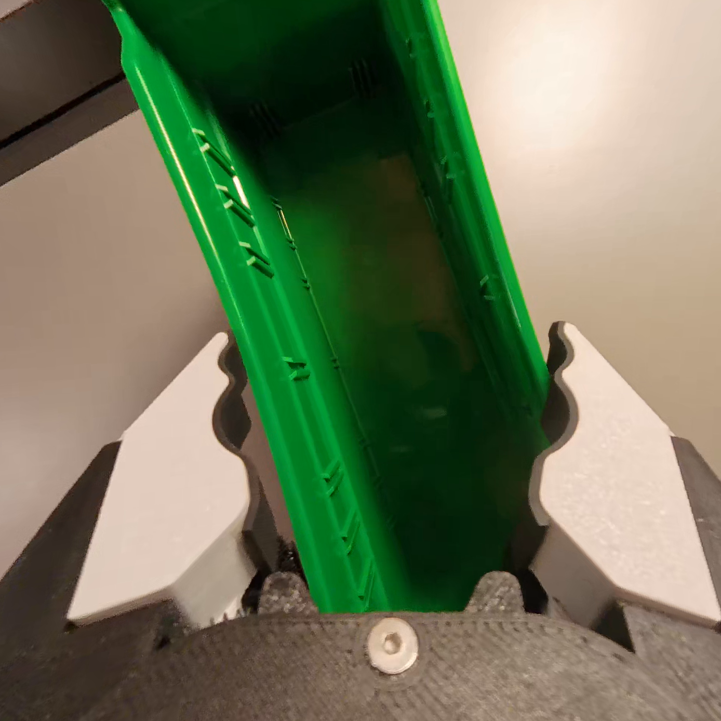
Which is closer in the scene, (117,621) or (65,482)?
(117,621)

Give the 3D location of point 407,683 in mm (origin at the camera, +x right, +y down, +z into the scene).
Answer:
(6, 37, 47)

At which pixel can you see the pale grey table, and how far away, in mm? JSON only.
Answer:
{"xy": [675, 135], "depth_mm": 287}

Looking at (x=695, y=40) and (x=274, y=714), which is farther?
(x=695, y=40)

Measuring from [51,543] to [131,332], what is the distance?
1.110 feet

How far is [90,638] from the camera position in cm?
5.7

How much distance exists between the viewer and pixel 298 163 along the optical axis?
0.227m

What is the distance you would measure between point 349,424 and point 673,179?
0.295m

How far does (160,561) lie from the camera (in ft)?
0.215

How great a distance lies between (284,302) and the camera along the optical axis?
0.597 feet

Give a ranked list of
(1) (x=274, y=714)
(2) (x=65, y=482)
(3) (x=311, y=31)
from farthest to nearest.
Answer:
(2) (x=65, y=482)
(3) (x=311, y=31)
(1) (x=274, y=714)

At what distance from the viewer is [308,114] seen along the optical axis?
0.225m

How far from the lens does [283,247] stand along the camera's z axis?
0.212 metres

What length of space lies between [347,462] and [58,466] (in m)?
0.326

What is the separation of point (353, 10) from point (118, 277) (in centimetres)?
29.2

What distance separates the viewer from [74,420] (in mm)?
383

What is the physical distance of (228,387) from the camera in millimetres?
103

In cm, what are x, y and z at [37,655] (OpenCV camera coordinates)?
(-4.1, 3.7, 5.6)
